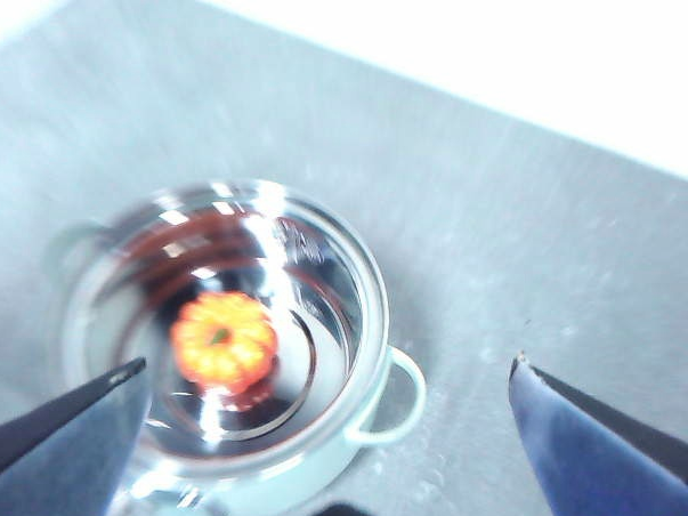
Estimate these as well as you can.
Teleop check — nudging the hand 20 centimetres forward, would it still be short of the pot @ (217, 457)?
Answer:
no
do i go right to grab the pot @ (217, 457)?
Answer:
no
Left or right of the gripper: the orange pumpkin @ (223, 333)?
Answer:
left
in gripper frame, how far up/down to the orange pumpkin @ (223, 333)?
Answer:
10.7 centimetres down
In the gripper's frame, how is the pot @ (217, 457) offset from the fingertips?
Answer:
6.9 centimetres left, 14.5 centimetres down and 13.6 centimetres forward
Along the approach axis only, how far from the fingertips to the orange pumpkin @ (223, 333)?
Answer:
roughly 22.1 centimetres
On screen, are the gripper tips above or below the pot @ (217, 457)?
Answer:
above
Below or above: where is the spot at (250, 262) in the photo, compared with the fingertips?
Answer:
above
